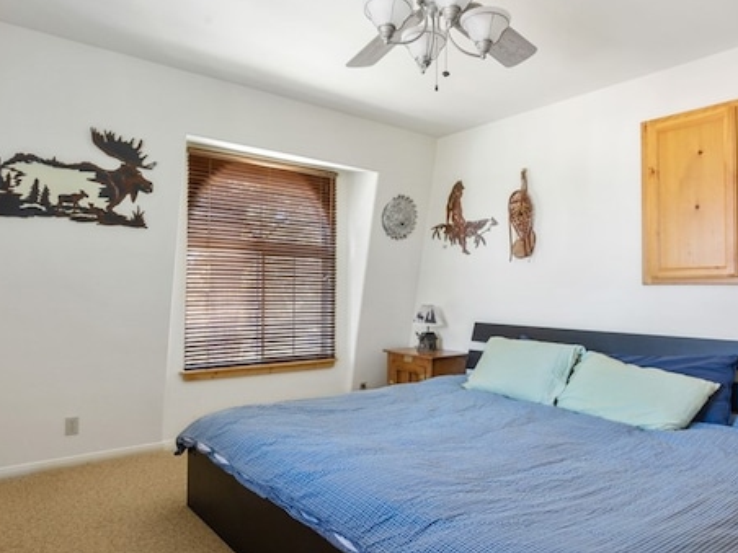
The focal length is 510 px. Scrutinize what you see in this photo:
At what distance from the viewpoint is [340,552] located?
5.47ft

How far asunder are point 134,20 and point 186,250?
161 cm

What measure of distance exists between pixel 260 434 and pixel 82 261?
179 centimetres

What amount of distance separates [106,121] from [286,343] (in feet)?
7.17

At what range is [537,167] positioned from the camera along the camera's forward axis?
4003mm

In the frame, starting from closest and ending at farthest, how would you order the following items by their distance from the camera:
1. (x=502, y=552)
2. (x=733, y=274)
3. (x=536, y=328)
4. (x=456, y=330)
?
(x=502, y=552), (x=733, y=274), (x=536, y=328), (x=456, y=330)

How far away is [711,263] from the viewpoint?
307cm

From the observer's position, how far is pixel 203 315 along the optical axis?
394 centimetres

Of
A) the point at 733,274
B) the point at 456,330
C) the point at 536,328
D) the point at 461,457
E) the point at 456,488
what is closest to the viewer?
the point at 456,488

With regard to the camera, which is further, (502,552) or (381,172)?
(381,172)

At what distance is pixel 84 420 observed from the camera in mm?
3243

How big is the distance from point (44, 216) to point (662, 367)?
147 inches

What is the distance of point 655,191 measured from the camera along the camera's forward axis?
3.33 metres

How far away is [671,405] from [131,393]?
325 cm

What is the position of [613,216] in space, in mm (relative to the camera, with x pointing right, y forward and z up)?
(1673, 3548, 412)

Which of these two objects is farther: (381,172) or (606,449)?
(381,172)

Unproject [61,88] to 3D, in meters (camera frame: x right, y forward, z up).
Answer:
(-1.83, 3.04, 1.12)

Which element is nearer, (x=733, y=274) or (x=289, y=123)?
(x=733, y=274)

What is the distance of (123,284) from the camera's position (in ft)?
10.9

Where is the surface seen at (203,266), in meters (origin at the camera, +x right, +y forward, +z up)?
(-1.28, 3.94, 0.07)

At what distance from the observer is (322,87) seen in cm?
364

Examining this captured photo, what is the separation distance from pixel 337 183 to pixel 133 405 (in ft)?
8.24

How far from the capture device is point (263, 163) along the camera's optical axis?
13.9ft
